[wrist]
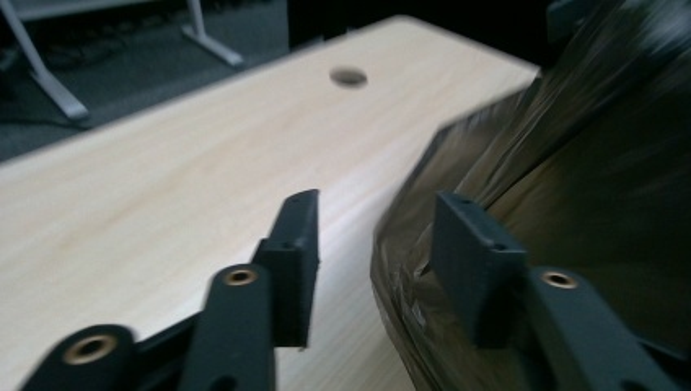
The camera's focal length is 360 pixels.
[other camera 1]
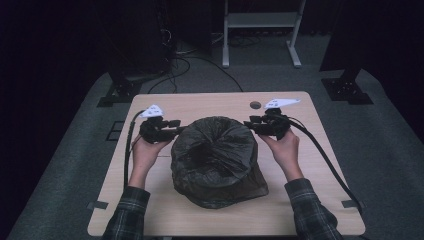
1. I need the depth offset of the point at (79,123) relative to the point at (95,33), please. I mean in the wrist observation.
-48.1 centimetres
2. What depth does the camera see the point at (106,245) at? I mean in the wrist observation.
25.1 centimetres
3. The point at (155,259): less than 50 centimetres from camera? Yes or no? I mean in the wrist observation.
yes
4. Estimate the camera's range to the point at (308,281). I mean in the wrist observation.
8.2 centimetres
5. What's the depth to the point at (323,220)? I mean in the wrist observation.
28.8 centimetres
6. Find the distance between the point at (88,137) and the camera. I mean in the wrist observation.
32.8 centimetres
